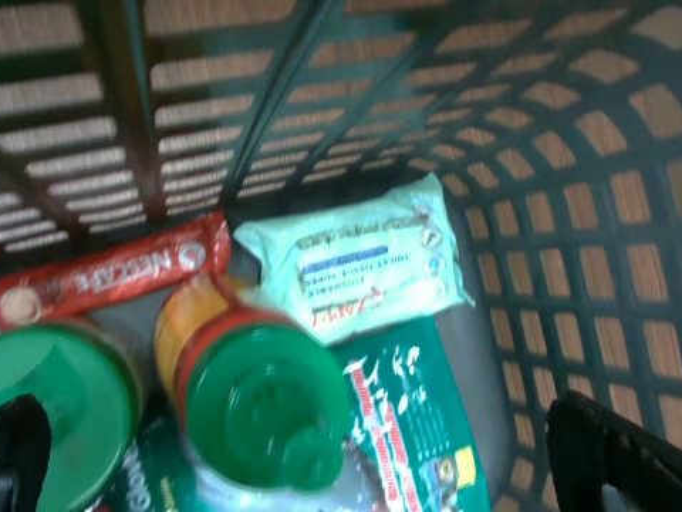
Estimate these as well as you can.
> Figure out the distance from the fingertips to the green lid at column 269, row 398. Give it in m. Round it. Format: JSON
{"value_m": 0.04}
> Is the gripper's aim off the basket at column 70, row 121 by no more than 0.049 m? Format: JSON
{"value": false}
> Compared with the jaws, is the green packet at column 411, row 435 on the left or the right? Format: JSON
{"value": "right"}
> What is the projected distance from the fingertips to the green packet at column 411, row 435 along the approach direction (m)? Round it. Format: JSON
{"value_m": 0.12}
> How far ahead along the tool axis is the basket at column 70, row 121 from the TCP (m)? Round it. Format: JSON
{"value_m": 0.04}
